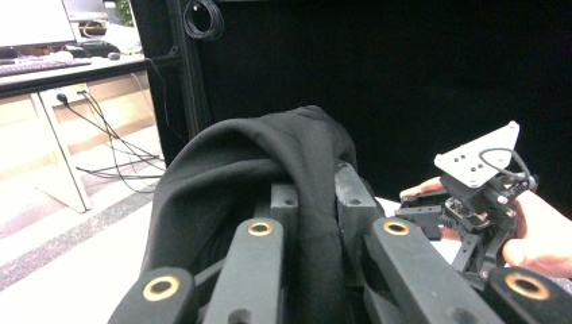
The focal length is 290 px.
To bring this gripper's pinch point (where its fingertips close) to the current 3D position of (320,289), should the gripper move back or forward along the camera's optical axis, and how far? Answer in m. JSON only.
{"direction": "back", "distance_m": 0.037}

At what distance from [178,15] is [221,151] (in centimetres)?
130.7

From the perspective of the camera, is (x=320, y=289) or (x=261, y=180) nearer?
(x=320, y=289)

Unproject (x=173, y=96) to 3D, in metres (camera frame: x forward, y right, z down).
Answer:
(1.337, -0.513, -0.301)

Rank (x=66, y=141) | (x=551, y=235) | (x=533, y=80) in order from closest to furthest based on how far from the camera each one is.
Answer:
(x=551, y=235) → (x=533, y=80) → (x=66, y=141)

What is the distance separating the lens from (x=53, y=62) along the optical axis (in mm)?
1364

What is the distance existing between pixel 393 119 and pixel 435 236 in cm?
79.2

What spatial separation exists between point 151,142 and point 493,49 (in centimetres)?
187.7

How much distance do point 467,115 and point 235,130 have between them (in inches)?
40.04

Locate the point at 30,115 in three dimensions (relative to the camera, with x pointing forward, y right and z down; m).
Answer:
(1.275, -1.121, -0.206)

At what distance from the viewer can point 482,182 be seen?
0.253 m

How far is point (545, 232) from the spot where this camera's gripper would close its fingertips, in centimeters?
26.9

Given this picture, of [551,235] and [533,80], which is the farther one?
[533,80]

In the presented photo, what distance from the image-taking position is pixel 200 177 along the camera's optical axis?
0.342ft

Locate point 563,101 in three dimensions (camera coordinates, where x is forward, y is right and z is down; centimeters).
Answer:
(80.3, 76.7, -16.7)

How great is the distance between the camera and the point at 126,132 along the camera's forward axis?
161.9cm

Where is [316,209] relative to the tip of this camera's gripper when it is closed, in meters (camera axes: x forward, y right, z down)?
(-0.029, -0.001, 0.006)

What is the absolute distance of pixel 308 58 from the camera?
3.595 feet

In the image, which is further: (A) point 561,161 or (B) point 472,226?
(A) point 561,161

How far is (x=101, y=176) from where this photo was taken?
1.899 m

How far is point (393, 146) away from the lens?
107.8cm

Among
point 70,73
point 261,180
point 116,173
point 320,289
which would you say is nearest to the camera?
point 320,289

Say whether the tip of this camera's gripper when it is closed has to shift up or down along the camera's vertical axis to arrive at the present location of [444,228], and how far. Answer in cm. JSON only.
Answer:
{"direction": "down", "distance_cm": 6.4}

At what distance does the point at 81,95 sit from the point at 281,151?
1632 mm

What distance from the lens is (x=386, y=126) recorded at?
1.061 meters

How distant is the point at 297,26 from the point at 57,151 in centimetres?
126.1

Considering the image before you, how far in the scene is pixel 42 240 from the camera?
1.381 metres
